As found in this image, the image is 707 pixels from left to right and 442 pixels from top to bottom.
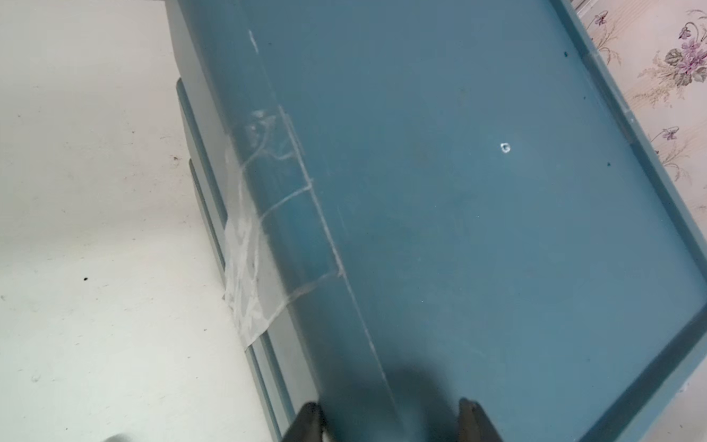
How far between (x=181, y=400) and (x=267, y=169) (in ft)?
0.803

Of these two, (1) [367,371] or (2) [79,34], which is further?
(2) [79,34]

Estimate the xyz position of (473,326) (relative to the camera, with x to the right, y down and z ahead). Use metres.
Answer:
(0.038, 0.031, 0.107)

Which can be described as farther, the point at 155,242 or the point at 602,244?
the point at 155,242

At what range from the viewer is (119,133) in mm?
323

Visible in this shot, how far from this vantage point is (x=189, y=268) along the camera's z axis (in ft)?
0.997

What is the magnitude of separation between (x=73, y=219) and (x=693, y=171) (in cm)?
84.1

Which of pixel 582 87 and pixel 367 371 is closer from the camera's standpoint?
pixel 367 371

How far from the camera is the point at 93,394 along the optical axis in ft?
0.860

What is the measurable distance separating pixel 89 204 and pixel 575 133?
0.335 m

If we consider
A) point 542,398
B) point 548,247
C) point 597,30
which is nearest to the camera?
point 542,398

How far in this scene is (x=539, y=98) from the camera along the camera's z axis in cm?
15.2

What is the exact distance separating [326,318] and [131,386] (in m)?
0.250

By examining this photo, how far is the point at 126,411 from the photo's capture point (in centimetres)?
26.4

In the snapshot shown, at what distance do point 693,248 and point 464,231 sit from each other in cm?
13.0

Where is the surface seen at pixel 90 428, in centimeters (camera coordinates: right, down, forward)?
(-16.9, 12.7, 25.6)

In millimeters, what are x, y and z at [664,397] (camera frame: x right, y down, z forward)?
(112, 59, 115)

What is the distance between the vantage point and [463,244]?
115mm

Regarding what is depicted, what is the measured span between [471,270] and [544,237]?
38 mm

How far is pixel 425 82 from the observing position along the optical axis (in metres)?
0.133

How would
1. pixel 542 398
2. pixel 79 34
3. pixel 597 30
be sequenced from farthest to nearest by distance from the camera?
pixel 597 30
pixel 79 34
pixel 542 398

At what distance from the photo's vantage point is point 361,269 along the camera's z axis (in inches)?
3.99

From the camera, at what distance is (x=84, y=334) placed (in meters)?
0.271
